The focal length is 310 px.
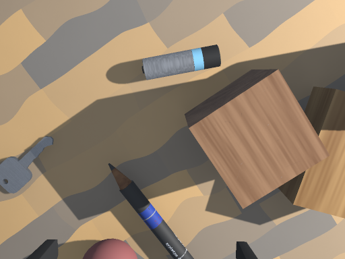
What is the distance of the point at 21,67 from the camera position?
215mm

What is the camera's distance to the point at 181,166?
0.228 meters

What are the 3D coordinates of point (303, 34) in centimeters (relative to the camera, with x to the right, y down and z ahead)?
(8.8, -6.4, 21.2)

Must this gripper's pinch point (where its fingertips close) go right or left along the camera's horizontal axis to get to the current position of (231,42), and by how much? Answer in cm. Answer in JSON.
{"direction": "right", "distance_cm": 5.0}

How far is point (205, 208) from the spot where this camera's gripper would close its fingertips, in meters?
0.115

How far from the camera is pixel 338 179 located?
0.651 ft

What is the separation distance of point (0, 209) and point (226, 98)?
184 mm

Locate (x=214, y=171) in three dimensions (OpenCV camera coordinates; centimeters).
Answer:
(3.0, 3.0, 22.9)

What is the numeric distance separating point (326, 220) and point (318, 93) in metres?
0.099

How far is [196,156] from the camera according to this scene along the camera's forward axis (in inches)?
8.93

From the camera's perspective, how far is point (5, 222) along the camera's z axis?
0.236 metres

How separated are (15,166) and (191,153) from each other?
12.7 centimetres

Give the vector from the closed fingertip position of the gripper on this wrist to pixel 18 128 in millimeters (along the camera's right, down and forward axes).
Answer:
(-99, -47, 98)

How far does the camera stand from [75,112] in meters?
0.221

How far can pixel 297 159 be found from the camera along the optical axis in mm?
170

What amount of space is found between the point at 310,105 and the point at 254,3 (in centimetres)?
7.8

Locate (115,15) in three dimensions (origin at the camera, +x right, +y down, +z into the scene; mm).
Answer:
(-38, -75, 209)

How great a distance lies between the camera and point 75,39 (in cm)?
21.2

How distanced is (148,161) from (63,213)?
75 millimetres

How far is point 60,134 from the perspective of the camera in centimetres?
22.4

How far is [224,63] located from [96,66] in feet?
0.287

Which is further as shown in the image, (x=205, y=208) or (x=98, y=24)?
(x=205, y=208)

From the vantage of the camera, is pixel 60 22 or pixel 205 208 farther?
pixel 205 208
